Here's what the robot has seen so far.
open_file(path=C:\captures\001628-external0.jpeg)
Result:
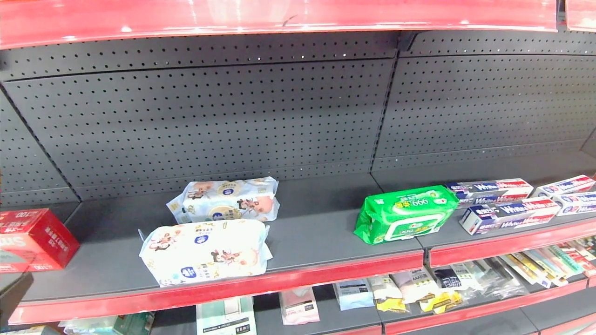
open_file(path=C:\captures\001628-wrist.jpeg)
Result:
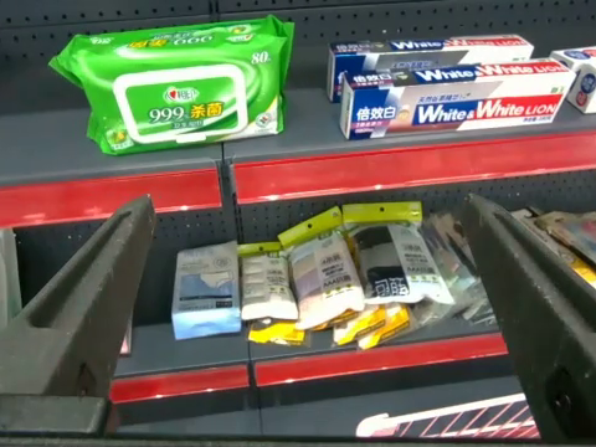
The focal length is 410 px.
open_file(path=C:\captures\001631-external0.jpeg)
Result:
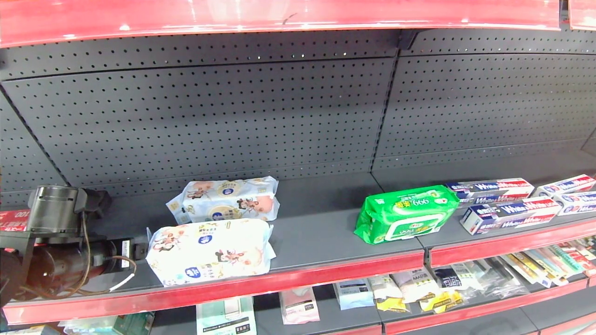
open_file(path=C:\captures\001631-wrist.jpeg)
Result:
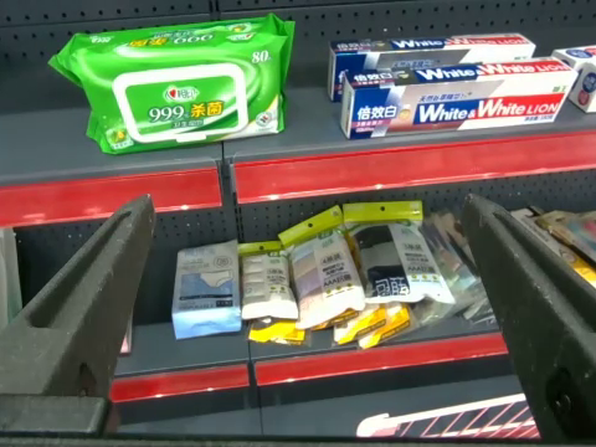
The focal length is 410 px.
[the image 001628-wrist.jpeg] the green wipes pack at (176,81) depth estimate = 37 centimeters
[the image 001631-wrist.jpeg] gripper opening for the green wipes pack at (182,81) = 11 centimeters
